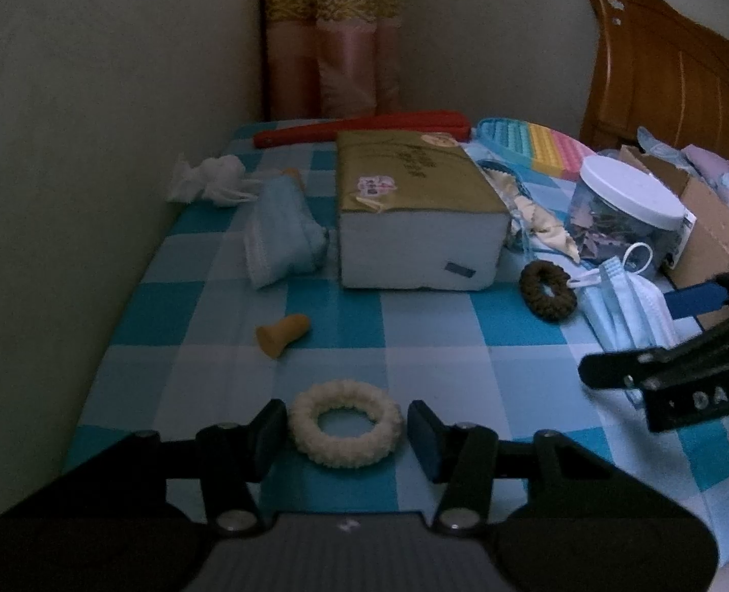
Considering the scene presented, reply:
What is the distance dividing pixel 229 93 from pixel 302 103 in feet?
0.662

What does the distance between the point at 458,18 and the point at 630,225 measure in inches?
39.44

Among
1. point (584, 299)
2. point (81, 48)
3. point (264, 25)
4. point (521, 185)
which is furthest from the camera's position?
point (264, 25)

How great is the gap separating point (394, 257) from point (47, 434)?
0.670 feet

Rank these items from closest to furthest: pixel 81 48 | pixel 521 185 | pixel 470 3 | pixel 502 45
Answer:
1. pixel 81 48
2. pixel 521 185
3. pixel 470 3
4. pixel 502 45

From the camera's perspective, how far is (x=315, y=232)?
21.7 cm

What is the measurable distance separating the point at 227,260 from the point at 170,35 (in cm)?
20.6

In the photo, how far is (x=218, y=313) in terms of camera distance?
8.11 inches

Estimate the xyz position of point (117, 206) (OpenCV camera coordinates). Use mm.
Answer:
(-156, -59, 201)

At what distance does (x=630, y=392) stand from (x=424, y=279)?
0.136 m

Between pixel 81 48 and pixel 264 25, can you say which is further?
pixel 264 25

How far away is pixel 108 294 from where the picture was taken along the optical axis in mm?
193

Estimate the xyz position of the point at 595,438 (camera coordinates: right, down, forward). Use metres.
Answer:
(0.115, 0.068, 0.153)

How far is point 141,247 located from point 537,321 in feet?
0.874

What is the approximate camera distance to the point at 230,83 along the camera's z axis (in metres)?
0.405

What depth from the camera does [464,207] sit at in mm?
190

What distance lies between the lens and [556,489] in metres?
0.061

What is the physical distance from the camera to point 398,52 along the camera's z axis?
57.6 centimetres

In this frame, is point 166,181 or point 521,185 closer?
point 166,181

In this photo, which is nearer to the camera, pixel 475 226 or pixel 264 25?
pixel 475 226

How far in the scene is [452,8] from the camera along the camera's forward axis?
846 mm

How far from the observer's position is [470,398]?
17.1cm

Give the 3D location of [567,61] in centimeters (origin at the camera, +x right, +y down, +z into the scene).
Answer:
(64.2, -74.5, 90.5)
